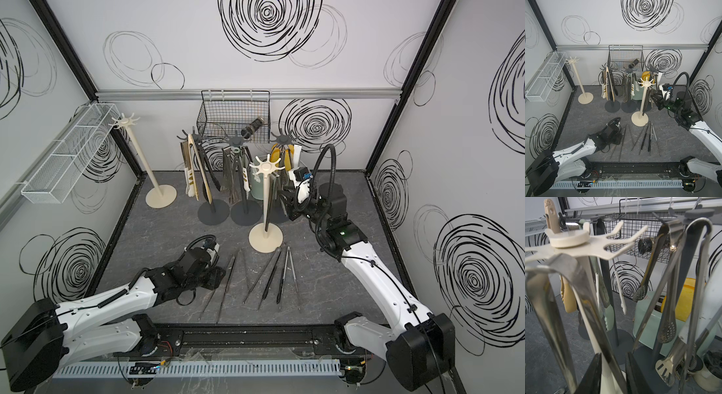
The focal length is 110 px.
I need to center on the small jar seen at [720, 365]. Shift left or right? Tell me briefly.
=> I'd say right.
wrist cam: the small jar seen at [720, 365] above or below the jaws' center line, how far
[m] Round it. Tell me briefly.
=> Move 0.17 meters down.
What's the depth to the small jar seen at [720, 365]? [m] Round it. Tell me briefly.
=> About 0.27 meters.
